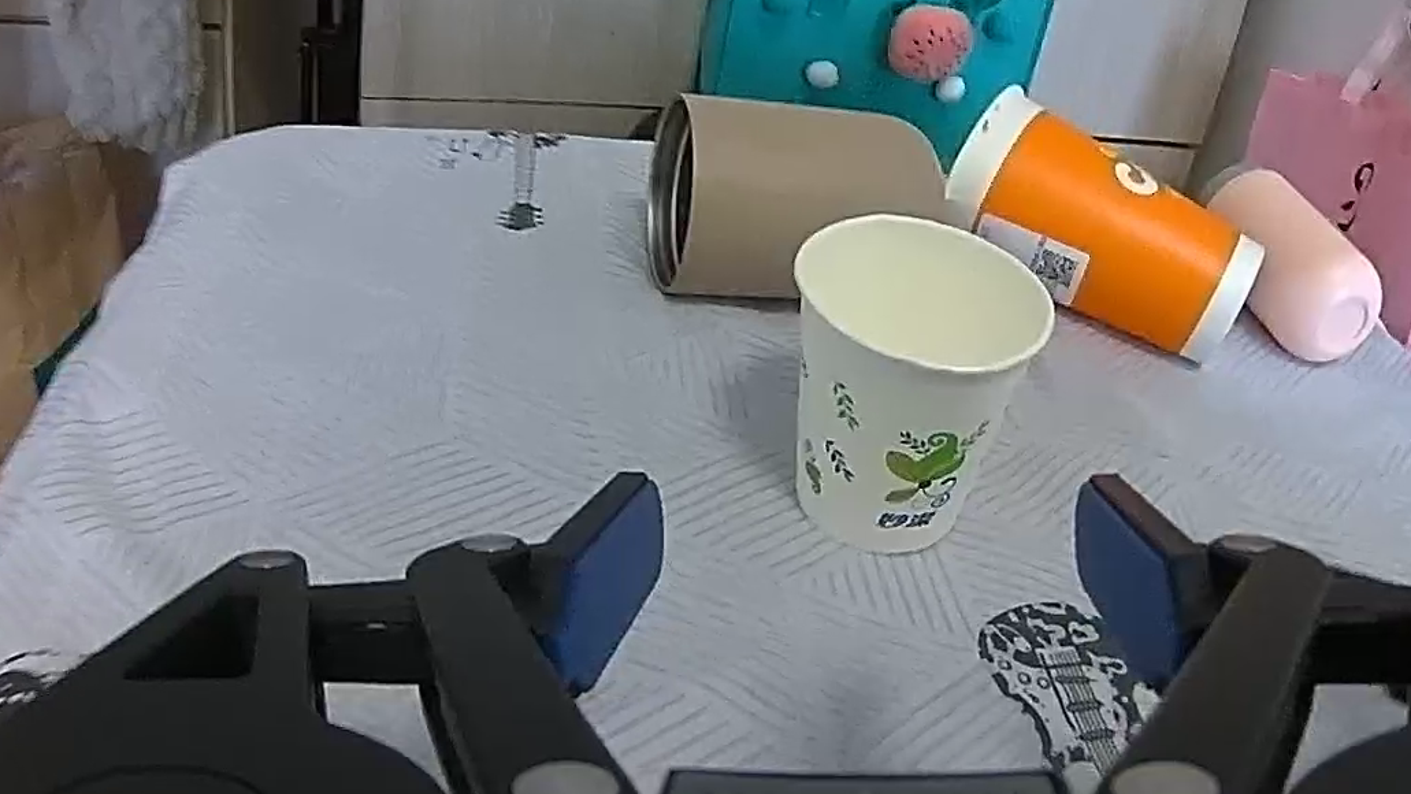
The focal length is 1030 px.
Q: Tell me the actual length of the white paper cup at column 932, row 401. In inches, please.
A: 3.8
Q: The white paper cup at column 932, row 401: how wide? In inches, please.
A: 2.3
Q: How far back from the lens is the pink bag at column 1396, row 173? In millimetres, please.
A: 945
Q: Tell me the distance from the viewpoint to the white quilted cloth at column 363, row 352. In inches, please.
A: 12.5
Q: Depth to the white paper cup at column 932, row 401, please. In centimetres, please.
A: 25.6
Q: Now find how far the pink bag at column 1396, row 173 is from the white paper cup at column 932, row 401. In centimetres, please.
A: 88.1
